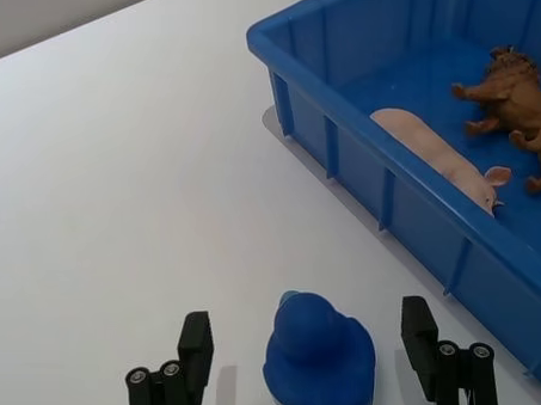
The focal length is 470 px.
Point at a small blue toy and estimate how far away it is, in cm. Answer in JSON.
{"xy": [319, 354], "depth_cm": 16.8}
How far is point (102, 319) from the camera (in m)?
0.232
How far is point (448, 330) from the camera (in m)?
0.214
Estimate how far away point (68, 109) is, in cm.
34.4
